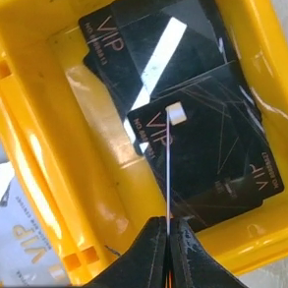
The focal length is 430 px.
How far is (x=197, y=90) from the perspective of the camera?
236 mm

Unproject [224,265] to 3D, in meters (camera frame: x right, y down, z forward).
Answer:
(0.043, 0.064, 0.220)

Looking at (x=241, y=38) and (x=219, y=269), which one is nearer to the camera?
(x=219, y=269)

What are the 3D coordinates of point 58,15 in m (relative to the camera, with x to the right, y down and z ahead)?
(-0.043, -0.066, 0.225)

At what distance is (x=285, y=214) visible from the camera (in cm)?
22.9

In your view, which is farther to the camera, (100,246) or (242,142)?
(242,142)

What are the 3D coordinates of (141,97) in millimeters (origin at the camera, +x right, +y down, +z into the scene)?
(-1, -26, 244)

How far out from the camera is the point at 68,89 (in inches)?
9.95

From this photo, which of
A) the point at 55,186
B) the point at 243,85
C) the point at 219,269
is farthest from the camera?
the point at 243,85

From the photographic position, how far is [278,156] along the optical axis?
0.253m

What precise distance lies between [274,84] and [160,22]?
0.272 ft

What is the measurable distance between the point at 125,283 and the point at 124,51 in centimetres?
17.7

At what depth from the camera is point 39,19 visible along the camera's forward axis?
0.218 meters

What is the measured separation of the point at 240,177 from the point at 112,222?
0.265ft

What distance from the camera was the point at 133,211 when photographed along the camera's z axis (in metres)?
0.258

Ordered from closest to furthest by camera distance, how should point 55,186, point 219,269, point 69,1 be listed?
1. point 219,269
2. point 55,186
3. point 69,1

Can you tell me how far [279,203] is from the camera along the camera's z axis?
24.6 centimetres

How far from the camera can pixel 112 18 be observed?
242 mm

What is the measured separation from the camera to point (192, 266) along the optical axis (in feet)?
0.313

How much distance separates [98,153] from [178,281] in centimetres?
17.2

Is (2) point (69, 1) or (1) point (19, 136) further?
(2) point (69, 1)

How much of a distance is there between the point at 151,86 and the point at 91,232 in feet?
0.307
